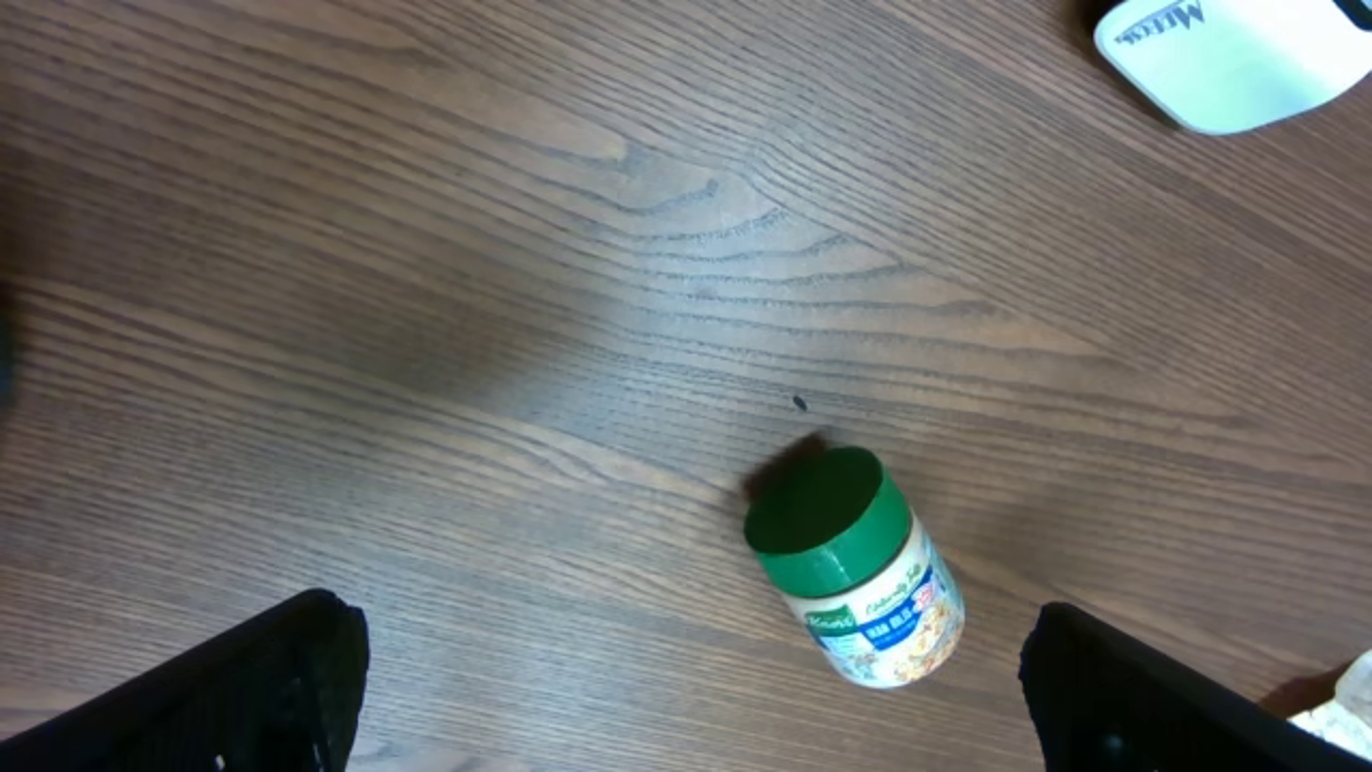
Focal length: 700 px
1. Determine whether the jar at (837, 535) is narrower than 4.1 centimeters. (yes/no)
no
2. What's the span of the jar at (837, 535) along its longest direction?
The estimated length of the jar at (837, 535) is 10.2 centimeters.
